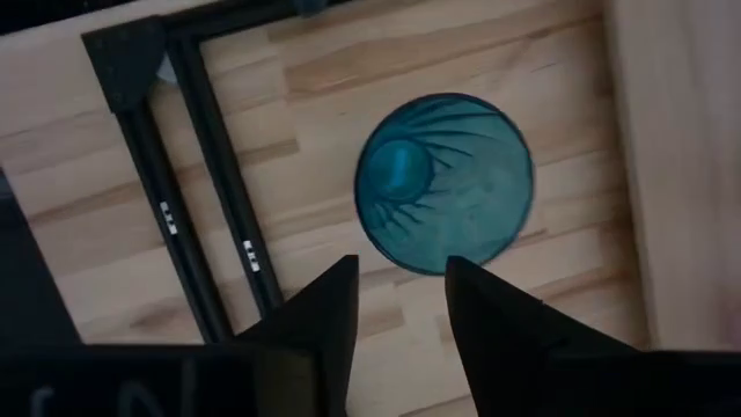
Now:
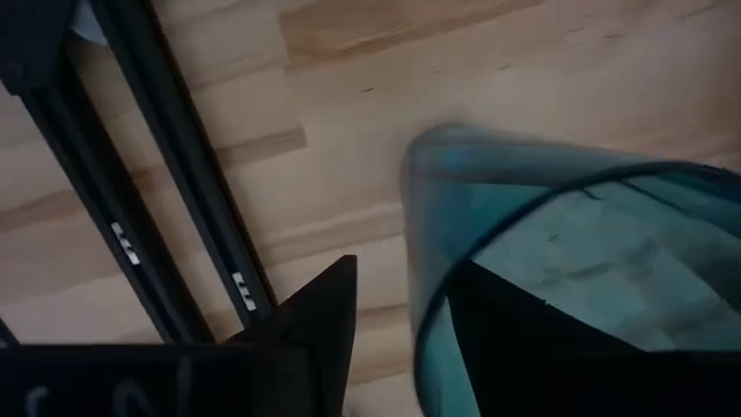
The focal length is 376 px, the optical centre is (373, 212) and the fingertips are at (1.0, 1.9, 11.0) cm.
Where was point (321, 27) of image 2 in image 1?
[311, 75]
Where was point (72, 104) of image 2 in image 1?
[147, 121]
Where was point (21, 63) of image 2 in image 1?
[121, 92]
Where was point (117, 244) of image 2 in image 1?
[163, 221]
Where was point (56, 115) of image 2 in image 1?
[136, 127]
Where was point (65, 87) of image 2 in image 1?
[144, 110]
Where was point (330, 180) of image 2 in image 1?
[316, 175]
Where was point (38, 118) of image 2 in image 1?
[125, 130]
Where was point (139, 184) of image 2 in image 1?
[182, 178]
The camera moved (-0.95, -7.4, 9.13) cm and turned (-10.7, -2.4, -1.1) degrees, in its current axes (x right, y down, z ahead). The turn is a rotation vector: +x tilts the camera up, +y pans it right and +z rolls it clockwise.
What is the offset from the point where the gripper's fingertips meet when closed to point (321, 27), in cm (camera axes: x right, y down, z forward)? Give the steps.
Match in image 1: (311, 75)
Lens distortion: small
Without the rotation = (311, 75) rotated by (10.7, 2.4, 1.1) degrees = (326, -11)
Disparity in y = -11 - 27 = -38 px
Pixels from centre = -11 - 212 = -223 px
Depth = (focal length * move down - pixels from centre * move ahead) / disparity = (376 * (-7.4) - (-223) * 9.13) / (-38) = (-2782.4 - (-2035.99)) / (-38) = -746.41 / (-38) = 19.6 cm
Right of the camera = (x - centre x) * depth / focal length = (321 - 373) * 19.6 / 376 = -2.7 cm
Down from the camera = (y - centre y) * depth / focal length = (27 - 212) * 19.6 / 376 = -9.6 cm
Offset = (right, down, depth) - fingertips = (-2.7, -9.6, 19.6) - (1.0, 1.9, 11.0) = (-3.7, -11.5, 8.6) cm
Between the fingers? no
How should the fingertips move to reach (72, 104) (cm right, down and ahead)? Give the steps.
Match in image 1: (147, 121)
Lens distortion: small
Without the rotation = (147, 121) rotated by (10.7, 2.4, 1.1) degrees = (156, 41)
Disparity in x = 156 - 72 = 84 px
Pixels from centre = 156 - 373 = -217 px
Depth = (focal length * move right - pixels from centre * move ahead) / disparity = (376 * (-0.95) - (-217) * 9.13) / 84 = (-357.2 - (-1981.21)) / 84 = 1624.01 / 84 = 19.3 cm
Right of the camera ~ -15.7 cm
Down from the camera ~ -5.6 cm
Offset = (right, down, depth) - fingertips = (-15.7, -5.6, 19.3) - (1.0, 1.9, 11.0) = (-16.7, -7.5, 8.3) cm
Between the fingers? no
